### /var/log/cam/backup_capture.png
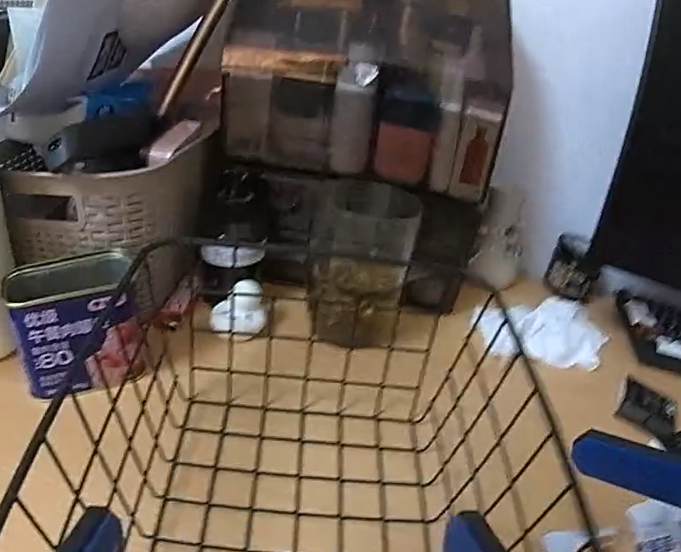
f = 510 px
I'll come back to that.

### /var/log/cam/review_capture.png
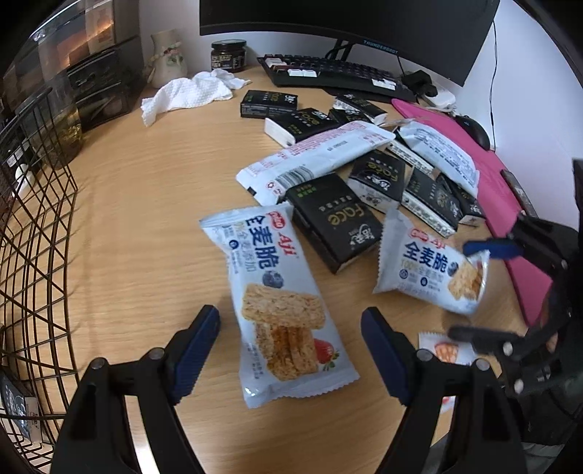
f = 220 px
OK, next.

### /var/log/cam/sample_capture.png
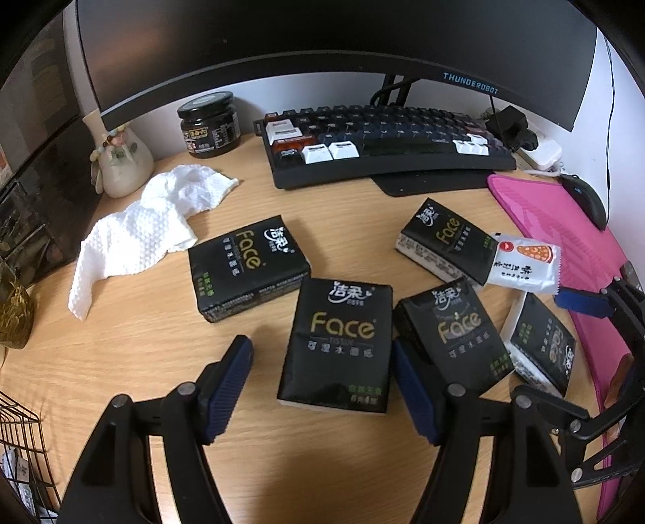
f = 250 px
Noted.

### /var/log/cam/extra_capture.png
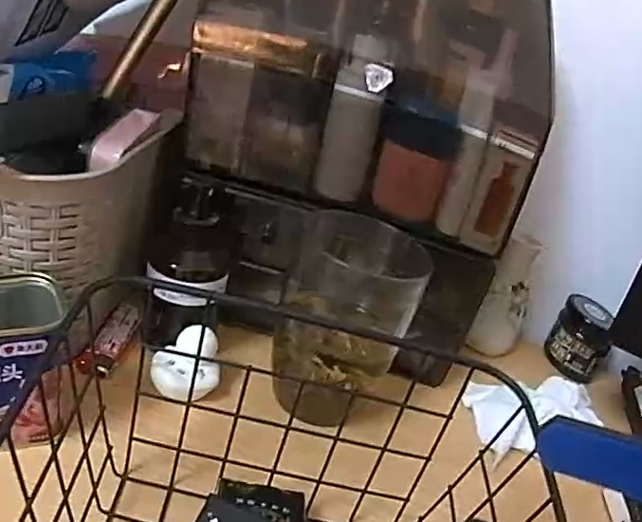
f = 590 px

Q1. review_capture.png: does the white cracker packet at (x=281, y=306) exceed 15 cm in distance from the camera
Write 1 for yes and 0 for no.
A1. 0

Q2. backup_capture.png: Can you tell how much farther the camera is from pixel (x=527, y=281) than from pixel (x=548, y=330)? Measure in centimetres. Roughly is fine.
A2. 14

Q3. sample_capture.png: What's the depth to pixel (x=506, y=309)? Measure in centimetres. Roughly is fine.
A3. 13

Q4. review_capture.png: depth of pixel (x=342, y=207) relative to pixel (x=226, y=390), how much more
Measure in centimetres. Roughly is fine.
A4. 4

